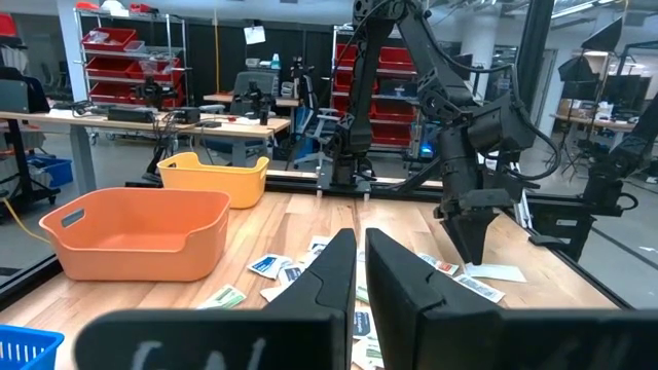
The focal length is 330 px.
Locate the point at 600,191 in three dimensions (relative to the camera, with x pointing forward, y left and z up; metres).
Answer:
(0.755, -0.618, -0.008)

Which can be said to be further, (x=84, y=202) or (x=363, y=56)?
(x=363, y=56)

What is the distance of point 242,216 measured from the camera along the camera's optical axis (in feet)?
2.06

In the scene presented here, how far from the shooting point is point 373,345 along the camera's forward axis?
13.10 inches

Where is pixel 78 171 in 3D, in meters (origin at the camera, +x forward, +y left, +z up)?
(2.565, 1.971, 0.132)

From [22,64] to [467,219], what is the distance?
123.31 inches

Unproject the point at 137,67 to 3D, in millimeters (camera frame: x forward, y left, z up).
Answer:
(4325, 2550, 1584)

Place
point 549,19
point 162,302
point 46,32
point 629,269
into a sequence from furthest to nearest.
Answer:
point 46,32, point 629,269, point 549,19, point 162,302

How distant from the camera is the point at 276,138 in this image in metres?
2.39

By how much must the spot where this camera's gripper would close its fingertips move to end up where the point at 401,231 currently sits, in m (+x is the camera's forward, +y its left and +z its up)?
(0.495, -0.117, -0.060)

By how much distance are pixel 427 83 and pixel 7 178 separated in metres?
2.97

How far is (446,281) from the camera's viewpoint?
0.07m

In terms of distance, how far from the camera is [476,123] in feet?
1.53

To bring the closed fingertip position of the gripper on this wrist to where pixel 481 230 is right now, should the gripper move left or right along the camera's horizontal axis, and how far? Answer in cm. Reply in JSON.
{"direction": "right", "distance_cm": 20.3}

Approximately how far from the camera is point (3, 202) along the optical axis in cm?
226.8

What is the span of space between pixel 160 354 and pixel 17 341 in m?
0.33

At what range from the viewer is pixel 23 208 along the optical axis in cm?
242.8

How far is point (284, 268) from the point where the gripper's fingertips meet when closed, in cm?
37.2

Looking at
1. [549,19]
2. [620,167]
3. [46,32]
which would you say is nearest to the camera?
[549,19]

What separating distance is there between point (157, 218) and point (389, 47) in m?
4.40

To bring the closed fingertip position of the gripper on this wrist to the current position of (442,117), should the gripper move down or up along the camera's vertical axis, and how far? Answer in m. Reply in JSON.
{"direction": "up", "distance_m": 0.124}

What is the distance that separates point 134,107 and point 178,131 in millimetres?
470

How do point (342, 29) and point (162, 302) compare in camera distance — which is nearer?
point (162, 302)

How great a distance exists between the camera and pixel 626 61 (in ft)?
14.52

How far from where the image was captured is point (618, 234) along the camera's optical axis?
2767 mm

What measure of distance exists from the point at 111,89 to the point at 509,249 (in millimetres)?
5167

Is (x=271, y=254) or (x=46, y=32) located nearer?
(x=271, y=254)
